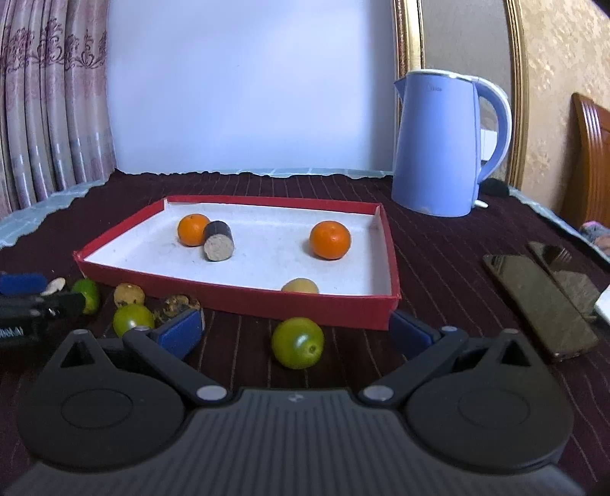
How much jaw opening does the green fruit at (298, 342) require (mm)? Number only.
33
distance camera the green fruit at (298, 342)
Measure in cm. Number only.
16.6
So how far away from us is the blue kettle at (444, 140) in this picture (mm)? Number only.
373
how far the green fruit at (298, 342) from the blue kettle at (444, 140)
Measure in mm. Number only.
375
